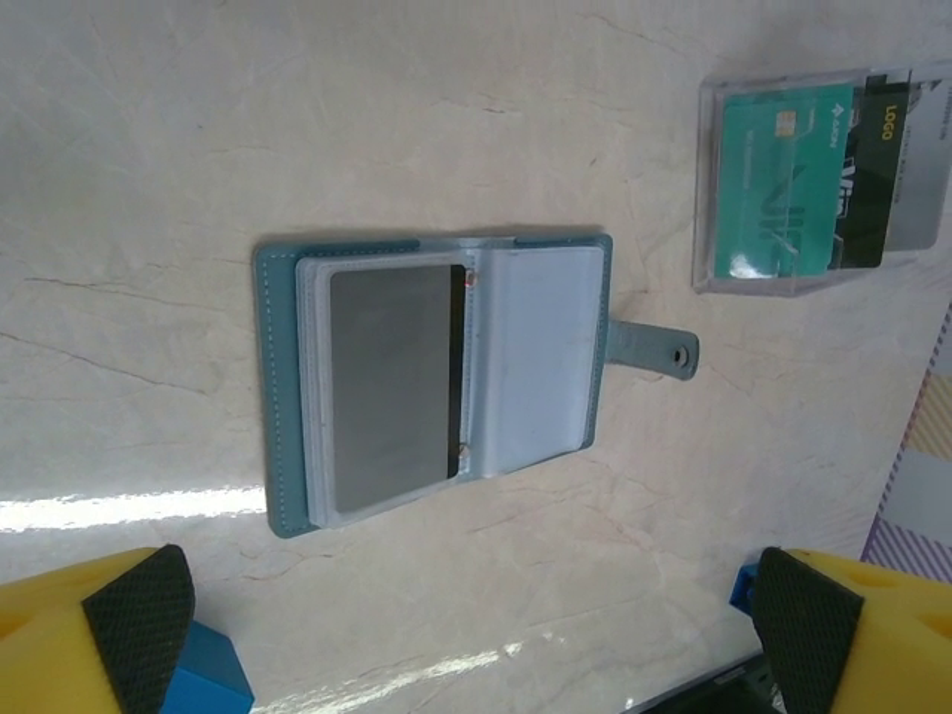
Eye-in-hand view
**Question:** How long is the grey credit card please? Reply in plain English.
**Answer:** It measures roughly 3.4 inches.

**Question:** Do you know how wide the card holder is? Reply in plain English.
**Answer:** I'd estimate 3.9 inches.

